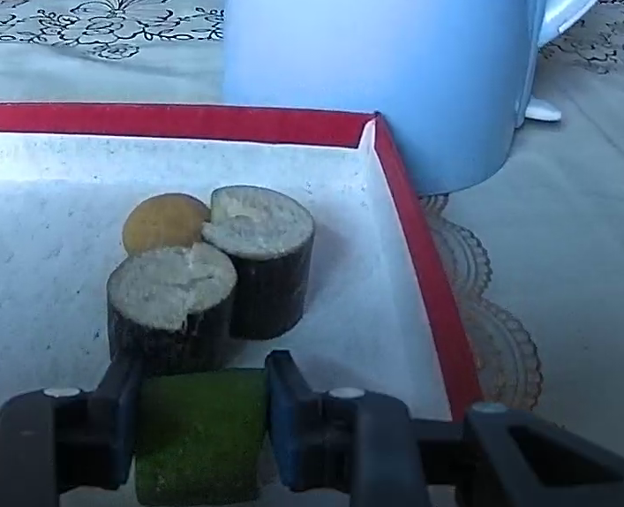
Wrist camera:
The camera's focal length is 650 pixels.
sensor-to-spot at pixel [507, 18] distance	0.265 m.
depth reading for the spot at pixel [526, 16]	0.274 m.
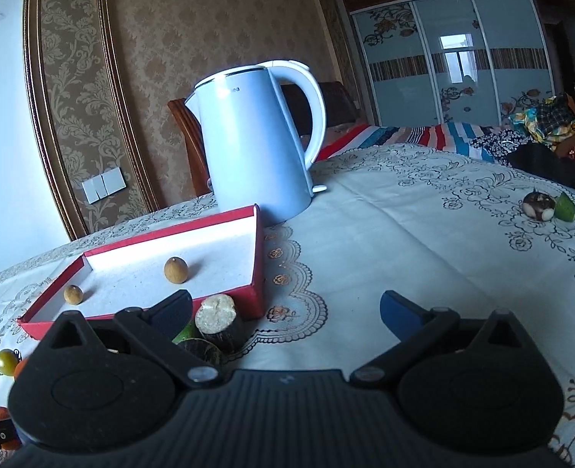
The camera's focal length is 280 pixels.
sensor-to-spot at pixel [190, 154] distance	1.248 m.
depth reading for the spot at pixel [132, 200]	1.061 m.
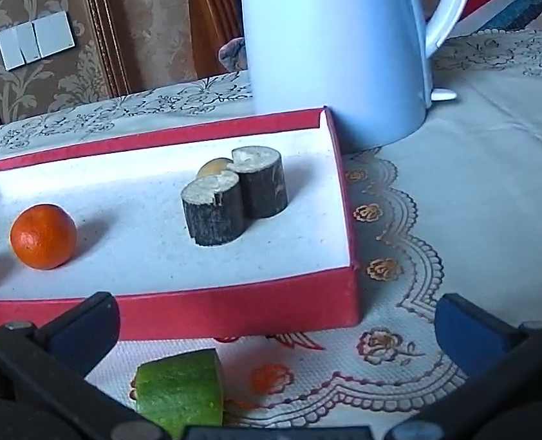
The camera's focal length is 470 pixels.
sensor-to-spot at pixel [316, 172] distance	0.333 m.
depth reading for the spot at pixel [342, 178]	0.263 m.
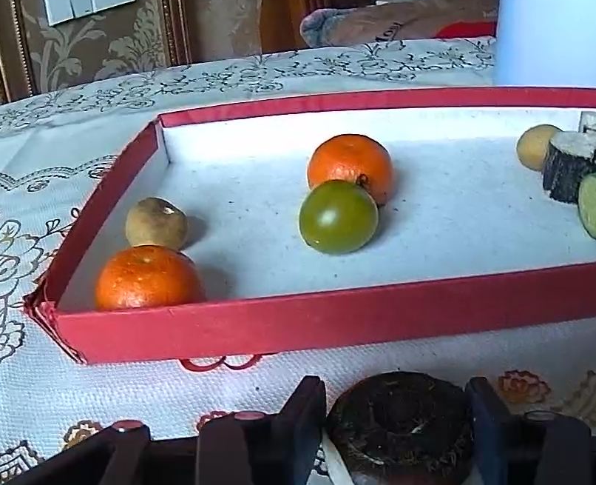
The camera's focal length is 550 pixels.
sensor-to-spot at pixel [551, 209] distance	0.270 m.
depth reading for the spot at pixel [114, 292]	0.203 m.
